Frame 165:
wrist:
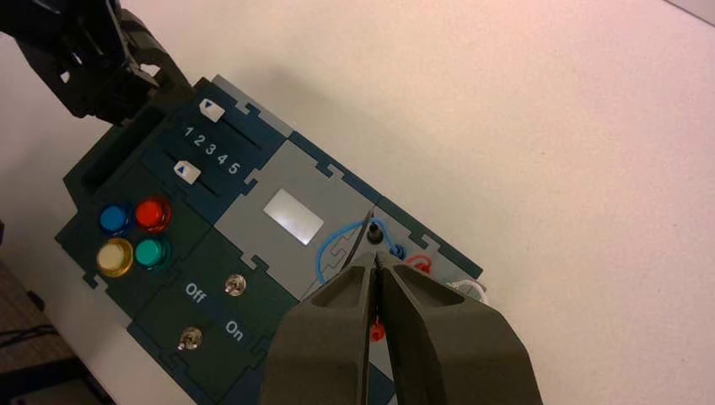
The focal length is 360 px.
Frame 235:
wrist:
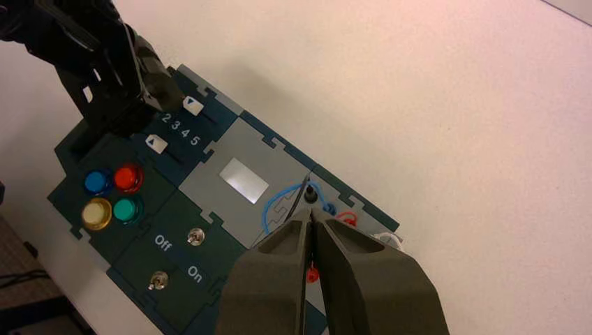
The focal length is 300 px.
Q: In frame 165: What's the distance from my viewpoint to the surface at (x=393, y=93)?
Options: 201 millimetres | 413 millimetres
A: 413 millimetres
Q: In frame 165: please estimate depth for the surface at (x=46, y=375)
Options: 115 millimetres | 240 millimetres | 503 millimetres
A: 503 millimetres
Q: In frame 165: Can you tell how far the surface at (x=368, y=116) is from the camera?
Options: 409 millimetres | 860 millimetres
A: 409 millimetres
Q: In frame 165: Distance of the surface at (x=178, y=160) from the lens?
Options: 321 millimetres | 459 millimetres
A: 321 millimetres
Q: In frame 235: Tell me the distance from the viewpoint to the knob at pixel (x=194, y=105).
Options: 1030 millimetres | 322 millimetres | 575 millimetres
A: 322 millimetres
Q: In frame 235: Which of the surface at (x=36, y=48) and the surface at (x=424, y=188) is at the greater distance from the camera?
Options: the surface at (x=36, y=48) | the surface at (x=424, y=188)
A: the surface at (x=424, y=188)
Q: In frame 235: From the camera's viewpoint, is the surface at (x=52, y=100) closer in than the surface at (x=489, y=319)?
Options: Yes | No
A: No
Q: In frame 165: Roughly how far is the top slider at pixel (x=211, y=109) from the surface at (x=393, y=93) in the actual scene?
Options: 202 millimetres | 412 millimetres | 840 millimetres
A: 202 millimetres
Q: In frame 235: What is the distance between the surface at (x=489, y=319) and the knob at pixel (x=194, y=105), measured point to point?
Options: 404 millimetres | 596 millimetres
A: 404 millimetres
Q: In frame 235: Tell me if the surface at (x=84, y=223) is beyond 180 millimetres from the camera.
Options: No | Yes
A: Yes
